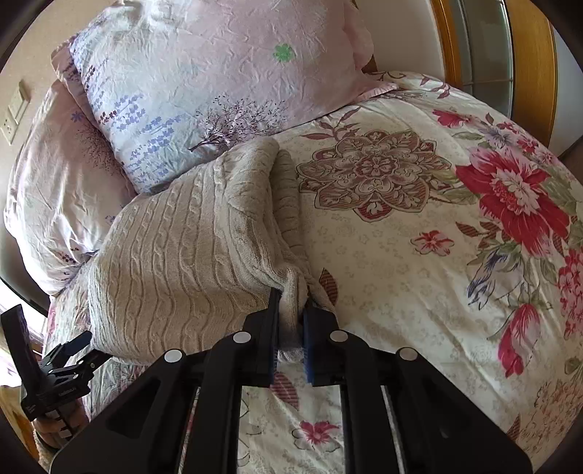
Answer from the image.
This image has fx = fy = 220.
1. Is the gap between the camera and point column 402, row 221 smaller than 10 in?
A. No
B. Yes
B.
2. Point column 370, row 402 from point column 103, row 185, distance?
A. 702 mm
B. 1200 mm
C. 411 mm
C.
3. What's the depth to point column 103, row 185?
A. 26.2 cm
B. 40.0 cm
A.
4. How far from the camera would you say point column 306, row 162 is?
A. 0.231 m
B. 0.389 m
A.
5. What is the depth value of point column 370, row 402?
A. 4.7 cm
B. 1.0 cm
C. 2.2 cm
A.
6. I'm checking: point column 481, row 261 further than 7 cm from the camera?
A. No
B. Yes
B.
